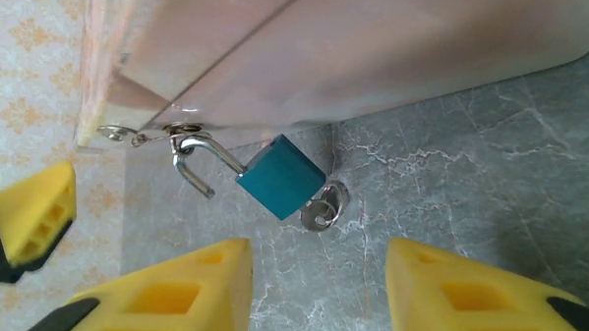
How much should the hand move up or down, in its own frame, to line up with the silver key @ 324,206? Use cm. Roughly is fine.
3 cm down
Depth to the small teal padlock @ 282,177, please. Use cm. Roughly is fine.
approximately 14 cm
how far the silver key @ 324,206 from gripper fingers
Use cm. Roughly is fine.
approximately 6 cm
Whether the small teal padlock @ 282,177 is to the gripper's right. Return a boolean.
false
